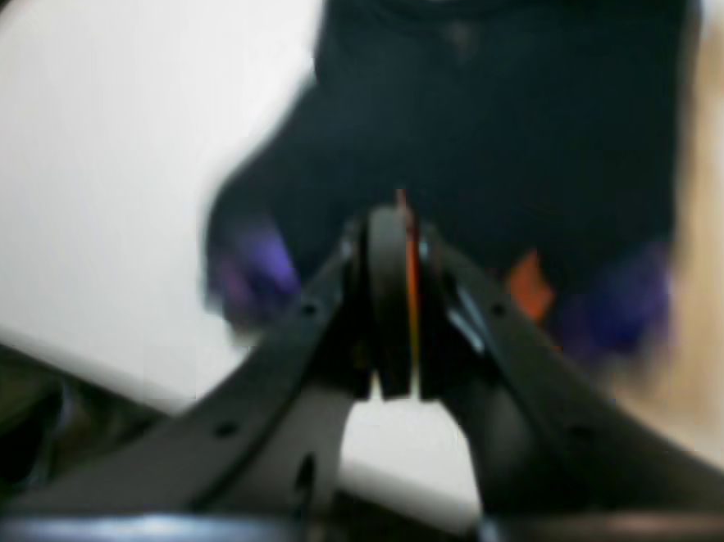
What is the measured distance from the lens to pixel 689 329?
16.6 centimetres

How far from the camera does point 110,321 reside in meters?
0.266

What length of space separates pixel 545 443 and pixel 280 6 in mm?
379

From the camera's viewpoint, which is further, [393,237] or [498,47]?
[498,47]

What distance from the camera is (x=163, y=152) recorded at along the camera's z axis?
31.6 cm

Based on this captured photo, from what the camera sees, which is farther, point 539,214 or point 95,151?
point 95,151

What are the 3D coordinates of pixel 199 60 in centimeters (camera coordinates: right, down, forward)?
(-12.0, -15.7, 35.0)

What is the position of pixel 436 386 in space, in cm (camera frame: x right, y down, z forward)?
(1.7, 2.6, 10.0)

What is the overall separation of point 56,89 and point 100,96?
0.182 ft

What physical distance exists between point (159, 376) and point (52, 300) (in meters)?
0.103

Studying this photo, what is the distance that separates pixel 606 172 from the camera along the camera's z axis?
200mm

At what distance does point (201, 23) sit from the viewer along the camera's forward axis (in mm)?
374

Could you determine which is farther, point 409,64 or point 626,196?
point 409,64

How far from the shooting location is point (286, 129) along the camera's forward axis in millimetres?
279

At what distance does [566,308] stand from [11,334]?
31.6cm

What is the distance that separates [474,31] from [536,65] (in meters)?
0.048

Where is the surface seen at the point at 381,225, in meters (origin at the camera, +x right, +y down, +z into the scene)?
(0.005, -0.011, 0.105)

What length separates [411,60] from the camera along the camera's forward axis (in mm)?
270

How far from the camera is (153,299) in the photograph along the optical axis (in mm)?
263

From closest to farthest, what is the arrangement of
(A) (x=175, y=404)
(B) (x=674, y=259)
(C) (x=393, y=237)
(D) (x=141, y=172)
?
(C) (x=393, y=237) < (B) (x=674, y=259) < (A) (x=175, y=404) < (D) (x=141, y=172)

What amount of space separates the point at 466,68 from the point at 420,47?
3.6cm

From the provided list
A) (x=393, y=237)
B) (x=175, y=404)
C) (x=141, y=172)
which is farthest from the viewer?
(x=141, y=172)

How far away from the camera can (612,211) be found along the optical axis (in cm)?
19.0
